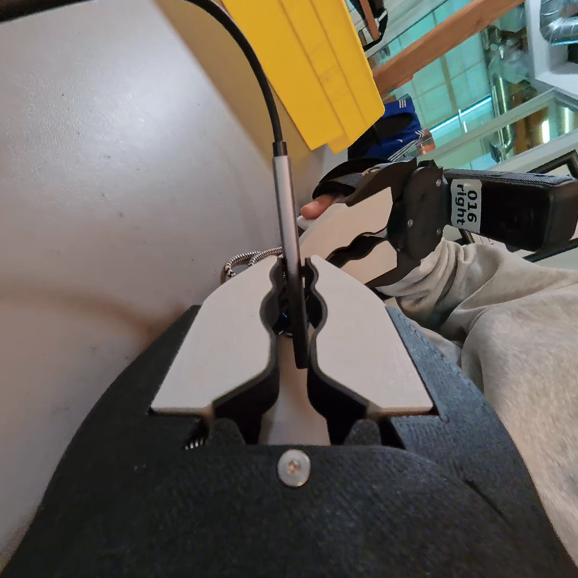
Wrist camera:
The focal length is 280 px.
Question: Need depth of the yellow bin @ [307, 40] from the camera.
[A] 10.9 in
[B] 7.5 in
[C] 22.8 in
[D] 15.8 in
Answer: A

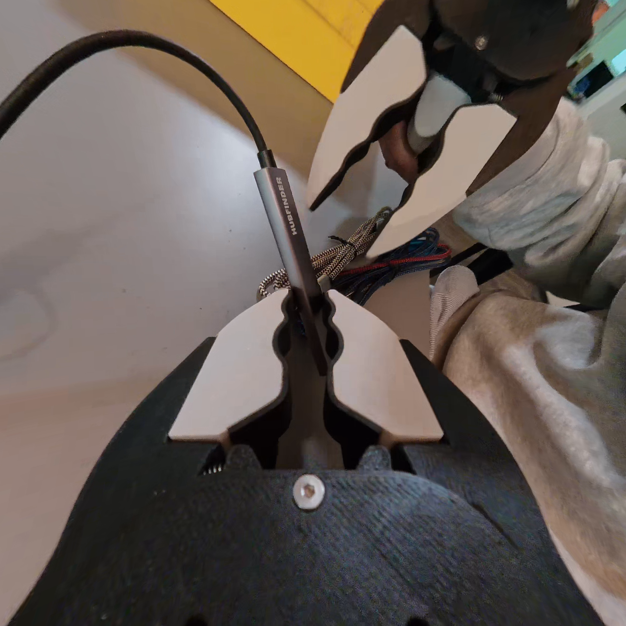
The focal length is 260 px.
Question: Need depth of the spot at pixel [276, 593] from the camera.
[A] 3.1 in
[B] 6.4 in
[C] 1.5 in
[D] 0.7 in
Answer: C

